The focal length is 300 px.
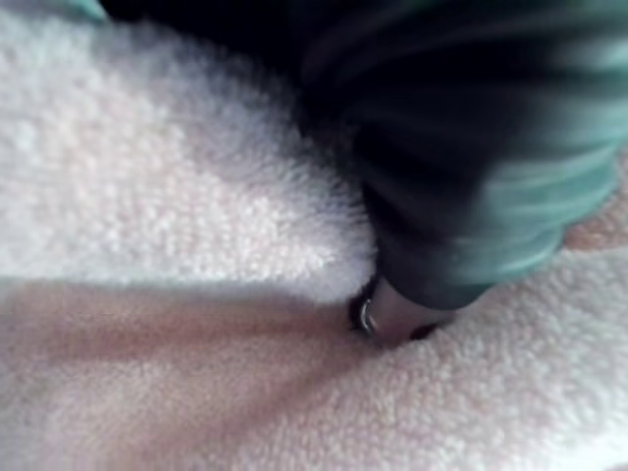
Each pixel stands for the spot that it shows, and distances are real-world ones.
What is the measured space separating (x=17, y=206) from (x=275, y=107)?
0.078 m

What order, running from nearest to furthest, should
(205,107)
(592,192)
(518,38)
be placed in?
(518,38) → (592,192) → (205,107)

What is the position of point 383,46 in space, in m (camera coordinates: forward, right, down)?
(0.061, 0.013, -0.040)

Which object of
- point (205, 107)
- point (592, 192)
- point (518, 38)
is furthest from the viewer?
point (205, 107)

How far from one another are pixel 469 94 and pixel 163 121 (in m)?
0.078

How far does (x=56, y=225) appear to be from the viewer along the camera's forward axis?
3.57 inches

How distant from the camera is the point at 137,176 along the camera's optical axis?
0.088m

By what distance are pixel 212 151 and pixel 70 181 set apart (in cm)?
4.0

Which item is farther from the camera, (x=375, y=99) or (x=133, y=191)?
(x=133, y=191)

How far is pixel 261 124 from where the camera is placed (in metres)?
0.091

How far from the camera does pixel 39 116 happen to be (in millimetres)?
76

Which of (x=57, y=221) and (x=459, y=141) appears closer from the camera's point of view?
(x=459, y=141)

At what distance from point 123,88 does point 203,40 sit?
2.5cm

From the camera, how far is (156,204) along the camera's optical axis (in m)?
0.093

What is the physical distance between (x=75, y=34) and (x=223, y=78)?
0.117ft

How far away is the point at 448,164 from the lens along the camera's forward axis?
6.5cm

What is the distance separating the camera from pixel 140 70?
0.259ft

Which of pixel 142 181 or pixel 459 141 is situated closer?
pixel 459 141

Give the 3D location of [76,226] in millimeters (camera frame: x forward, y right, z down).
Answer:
(92, -76, -6)

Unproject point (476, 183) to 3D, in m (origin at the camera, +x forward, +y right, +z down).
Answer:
(0.062, 0.032, -0.013)

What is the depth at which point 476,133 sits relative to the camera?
0.178 ft

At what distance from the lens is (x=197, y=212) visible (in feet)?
0.316
